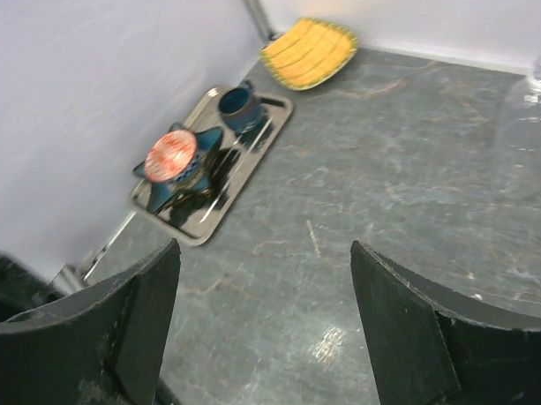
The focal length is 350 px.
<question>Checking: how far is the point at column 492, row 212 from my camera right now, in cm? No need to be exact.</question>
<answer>Around 45 centimeters.</answer>
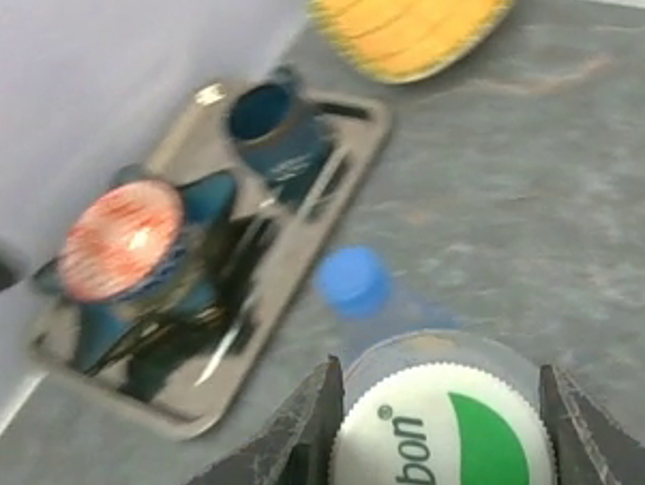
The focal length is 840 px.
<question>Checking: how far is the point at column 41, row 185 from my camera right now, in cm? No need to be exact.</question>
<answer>Around 83 centimeters.</answer>
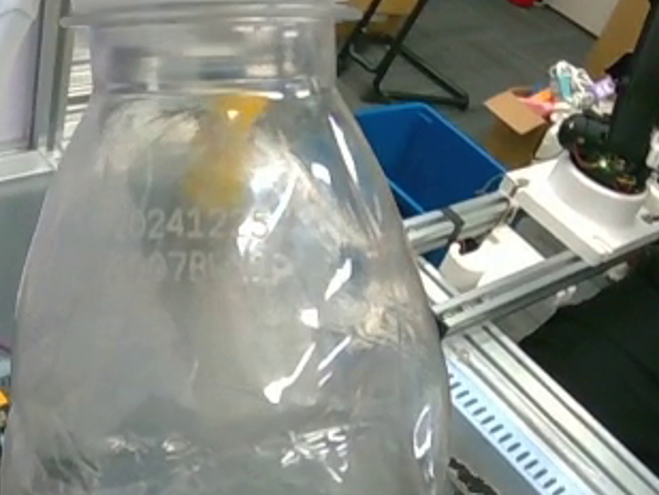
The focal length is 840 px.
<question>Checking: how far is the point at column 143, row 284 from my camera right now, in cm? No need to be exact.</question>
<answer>Around 8 centimeters.</answer>
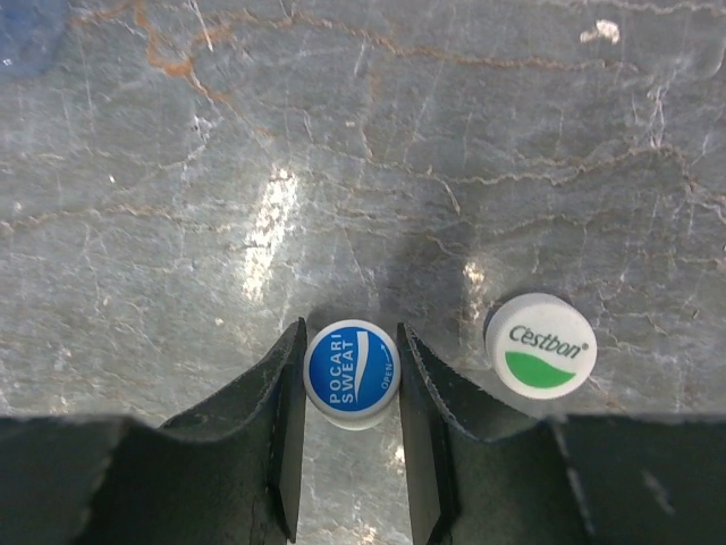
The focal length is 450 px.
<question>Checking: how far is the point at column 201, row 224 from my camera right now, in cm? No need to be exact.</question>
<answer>Around 15 centimeters.</answer>
